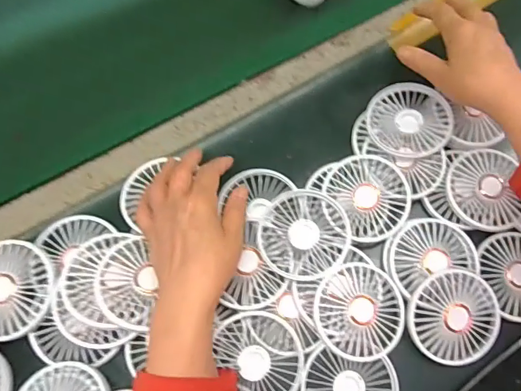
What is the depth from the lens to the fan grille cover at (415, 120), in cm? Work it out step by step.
Edge pixels: (365, 121), (454, 121)
Actual span across the view ≈ 9.5 cm
Apparent span = 454 - 365 = 89 px
Focal length ≈ 440 px
Distance from the camera = focal length · actual span / apparent span = 440 · 9.5 / 89 = 47.0 cm
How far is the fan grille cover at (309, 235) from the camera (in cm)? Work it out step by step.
Edge pixels: (256, 235), (351, 235)
Actual span across the view ≈ 9.3 cm
Apparent span = 351 - 256 = 95 px
Distance from the camera = focal length · actual span / apparent span = 440 · 9.3 / 95 = 43.1 cm
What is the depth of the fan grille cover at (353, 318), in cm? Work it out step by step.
Edge pixels: (358, 262), (358, 362)
Actual span across the view ≈ 9.5 cm
Apparent span = 362 - 262 = 100 px
Distance from the camera = focal length · actual span / apparent span = 440 · 9.5 / 100 = 41.8 cm
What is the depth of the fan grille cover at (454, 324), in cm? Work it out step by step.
Edge pixels: (454, 269), (454, 366)
Actual span across the view ≈ 9.4 cm
Apparent span = 366 - 269 = 97 px
Distance from the camera = focal length · actual span / apparent span = 440 · 9.4 / 97 = 42.6 cm
